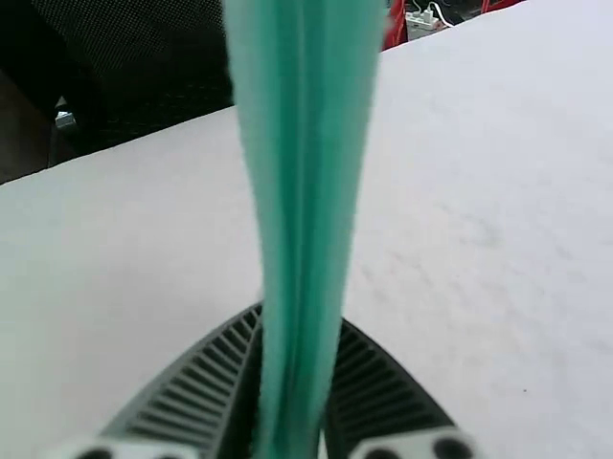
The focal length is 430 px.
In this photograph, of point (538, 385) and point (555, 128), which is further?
point (555, 128)

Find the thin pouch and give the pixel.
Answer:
(302, 191)

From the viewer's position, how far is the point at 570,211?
263 mm

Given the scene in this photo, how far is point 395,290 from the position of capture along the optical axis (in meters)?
0.257

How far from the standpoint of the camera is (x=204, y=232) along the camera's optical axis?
319 millimetres

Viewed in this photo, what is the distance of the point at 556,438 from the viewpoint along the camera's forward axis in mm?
194

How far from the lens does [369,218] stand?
294mm

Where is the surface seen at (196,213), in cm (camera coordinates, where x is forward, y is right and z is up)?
(33.3, -8.4, 1.5)

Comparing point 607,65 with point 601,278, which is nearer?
point 601,278

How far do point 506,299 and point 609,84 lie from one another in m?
0.204

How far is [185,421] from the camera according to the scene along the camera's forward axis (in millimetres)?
84

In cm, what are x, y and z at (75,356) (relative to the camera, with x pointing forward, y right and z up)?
(27.7, -14.7, -7.8)

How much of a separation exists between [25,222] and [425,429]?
0.399 metres

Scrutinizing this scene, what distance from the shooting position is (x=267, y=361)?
0.102 m

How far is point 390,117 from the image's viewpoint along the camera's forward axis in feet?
1.157

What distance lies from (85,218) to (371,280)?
0.806 ft

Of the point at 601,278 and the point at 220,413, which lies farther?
the point at 601,278

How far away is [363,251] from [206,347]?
185 mm
